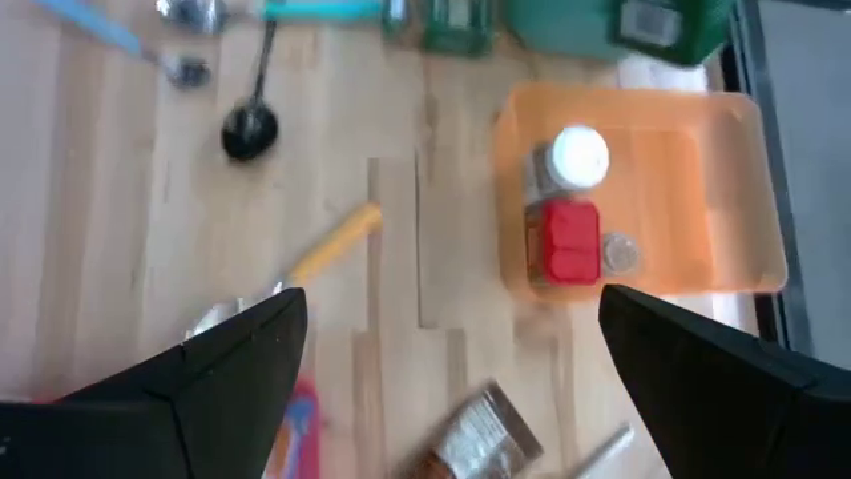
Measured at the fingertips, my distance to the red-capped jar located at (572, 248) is 242 millimetres.
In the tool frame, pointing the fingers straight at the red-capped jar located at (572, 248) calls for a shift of 102 millimetres to the right and 68 millimetres down.
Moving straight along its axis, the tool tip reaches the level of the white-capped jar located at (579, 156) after 218 millimetres.
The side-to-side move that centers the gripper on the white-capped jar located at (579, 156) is 102 millimetres to the right.
